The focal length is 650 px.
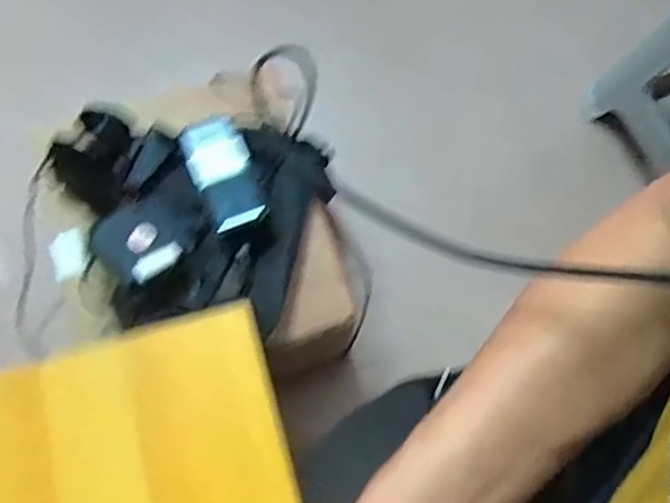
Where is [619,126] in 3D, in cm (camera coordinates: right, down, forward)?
(43.5, -19.0, 99.4)

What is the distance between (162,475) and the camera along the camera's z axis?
1.204ft

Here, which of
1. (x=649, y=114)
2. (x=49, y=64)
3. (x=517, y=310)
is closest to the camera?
(x=517, y=310)

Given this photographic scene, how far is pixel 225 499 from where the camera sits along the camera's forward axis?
36.3 cm

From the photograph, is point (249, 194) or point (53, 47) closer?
point (249, 194)

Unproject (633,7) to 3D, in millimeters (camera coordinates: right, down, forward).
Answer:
(602, -493, 1314)

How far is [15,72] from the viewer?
1.047m

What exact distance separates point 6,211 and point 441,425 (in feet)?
3.022

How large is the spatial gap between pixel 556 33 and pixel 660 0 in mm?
223

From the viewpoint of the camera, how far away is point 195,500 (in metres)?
0.365

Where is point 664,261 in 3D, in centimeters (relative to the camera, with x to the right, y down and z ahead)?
(16.0, 0.5, 31.6)

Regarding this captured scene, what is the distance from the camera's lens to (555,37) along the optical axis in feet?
4.770

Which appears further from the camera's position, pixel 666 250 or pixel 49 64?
pixel 49 64

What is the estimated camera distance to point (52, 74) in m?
1.074

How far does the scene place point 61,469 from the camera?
363mm

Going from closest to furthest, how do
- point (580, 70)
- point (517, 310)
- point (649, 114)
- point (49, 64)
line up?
point (517, 310) → point (649, 114) → point (49, 64) → point (580, 70)

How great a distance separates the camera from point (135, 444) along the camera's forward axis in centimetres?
37.0

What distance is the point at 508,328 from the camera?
0.316 m

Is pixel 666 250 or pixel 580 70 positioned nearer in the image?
pixel 666 250

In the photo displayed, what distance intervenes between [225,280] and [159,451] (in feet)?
0.930

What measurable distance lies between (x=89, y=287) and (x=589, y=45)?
4.040 ft

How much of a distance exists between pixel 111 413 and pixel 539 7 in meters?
1.344

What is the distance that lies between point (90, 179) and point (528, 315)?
1.574 feet
